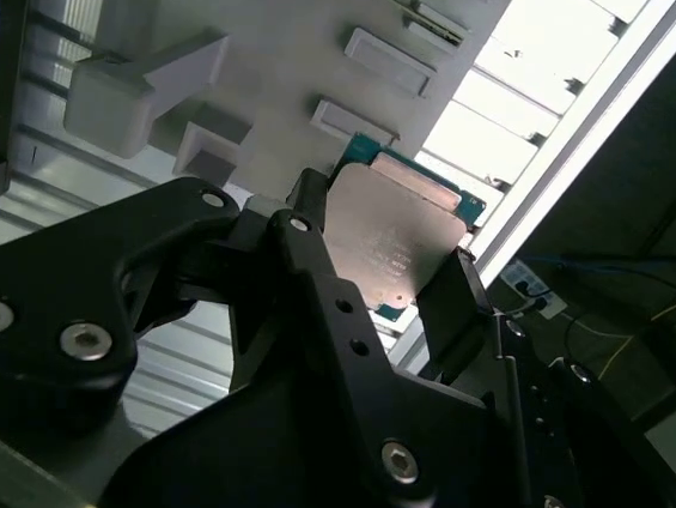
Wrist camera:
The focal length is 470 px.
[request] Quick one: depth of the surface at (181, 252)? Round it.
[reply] Looks like 10 cm.
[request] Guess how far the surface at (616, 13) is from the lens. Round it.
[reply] The camera is 28 cm from the surface at (616, 13).
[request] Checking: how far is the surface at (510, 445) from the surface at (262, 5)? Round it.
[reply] About 28 cm apart.
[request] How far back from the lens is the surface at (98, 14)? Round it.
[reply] It's 30 cm away.
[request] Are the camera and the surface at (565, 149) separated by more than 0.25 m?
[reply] Yes
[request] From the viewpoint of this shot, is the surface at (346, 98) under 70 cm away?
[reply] Yes
